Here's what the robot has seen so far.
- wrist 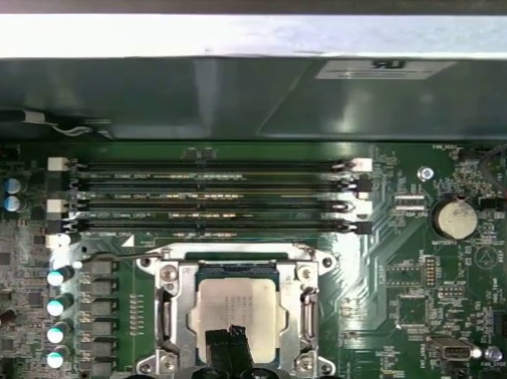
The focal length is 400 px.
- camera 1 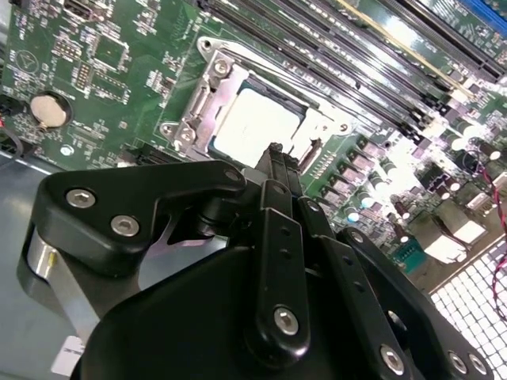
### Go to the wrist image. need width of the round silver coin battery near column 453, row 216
Approximately 0.021 m.

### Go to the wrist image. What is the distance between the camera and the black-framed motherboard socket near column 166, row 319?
Approximately 0.202 m.

